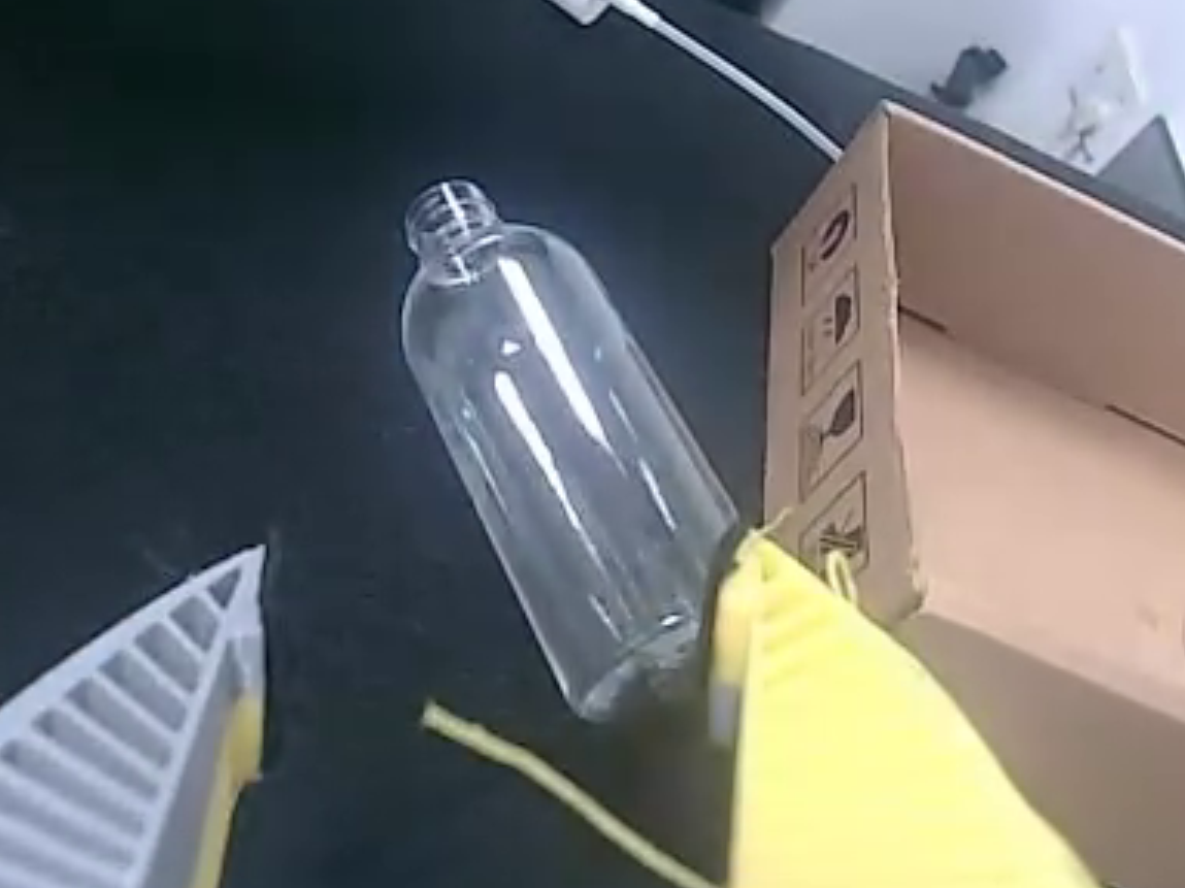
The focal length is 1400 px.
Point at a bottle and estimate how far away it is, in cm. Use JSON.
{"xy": [607, 518], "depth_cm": 24.2}
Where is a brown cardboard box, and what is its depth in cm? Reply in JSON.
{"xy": [1056, 425], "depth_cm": 37.7}
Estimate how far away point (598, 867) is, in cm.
23.7
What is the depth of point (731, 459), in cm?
31.3
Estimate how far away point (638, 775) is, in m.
0.251
